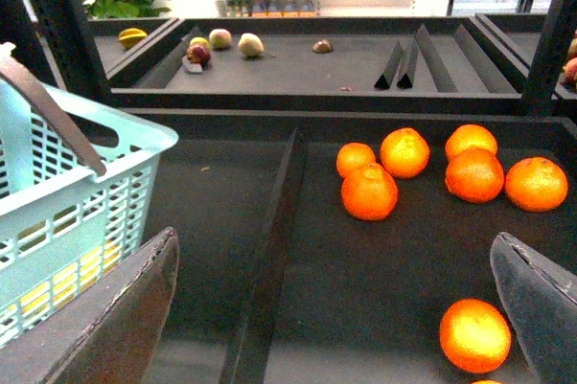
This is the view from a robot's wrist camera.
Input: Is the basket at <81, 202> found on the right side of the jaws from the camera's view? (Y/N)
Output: N
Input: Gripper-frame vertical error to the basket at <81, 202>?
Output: down by 12.6 cm
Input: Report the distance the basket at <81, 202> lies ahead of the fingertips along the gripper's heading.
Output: 18.6 cm
